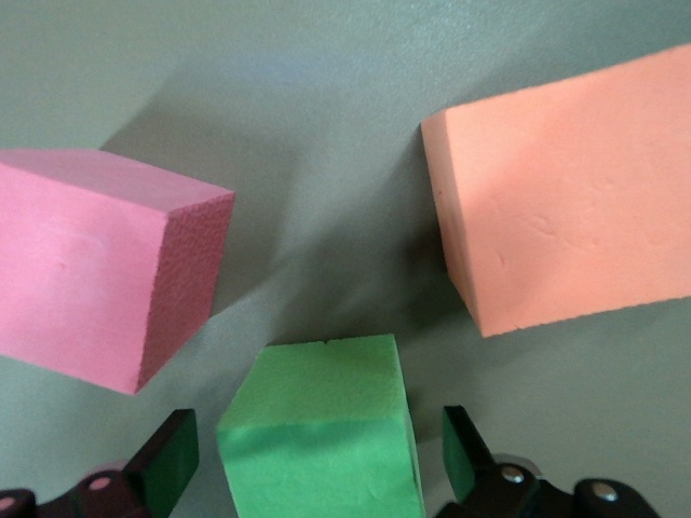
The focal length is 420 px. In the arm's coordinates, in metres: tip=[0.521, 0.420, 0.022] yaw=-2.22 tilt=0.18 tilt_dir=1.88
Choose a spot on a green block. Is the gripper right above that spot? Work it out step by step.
Green block: pixel (315, 431)
Going straight down, the gripper lands at: (320, 412)
Error right in the image ≈ 0.005 m
Error up in the image ≈ 0.017 m, ignoring height (the point only appears below the landing spot because of the viewpoint)
Image right, in the arm's axes = (cos(yaw), sin(yaw)) = (cos(-2.22), sin(-2.22)) = (-0.605, -0.797)
Image up, in the arm's axes = (-sin(yaw), cos(yaw)) = (0.797, -0.605)
Move = error right × image right + error up × image up = 0.005 × (-0.605, -0.797) + 0.017 × (0.797, -0.605) = (0.011, -0.014) m
Goal = tip + move = (0.521, 0.420) + (0.011, -0.014) = (0.532, 0.406) m
Distance to move = √(0.011² + (-0.014)²) = 0.018 m
Lined up (within 0.02 m)? 0.018 < 0.02, so yes
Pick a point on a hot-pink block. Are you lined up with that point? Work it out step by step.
Hot-pink block: pixel (111, 237)
Going straight down, the gripper lands at: (320, 412)
Error right in the image ≈ -0.050 m
Error up in the image ≈ 0.076 m
Image right, in the arm's axes = (cos(yaw), sin(yaw)) = (cos(-2.22), sin(-2.22)) = (-0.605, -0.797)
Image up, in the arm's axes = (-sin(yaw), cos(yaw)) = (0.797, -0.605)
Move = error right × image right + error up × image up = -0.050 × (-0.605, -0.797) + 0.076 × (0.797, -0.605) = (0.091, -0.006) m
Goal = tip + move = (0.521, 0.420) + (0.091, -0.006) = (0.612, 0.414) m
Distance to move = √(0.091² + (-0.006)²) = 0.091 m
Lined up (within 0.02 m)? 0.091 ≥ 0.02, so no
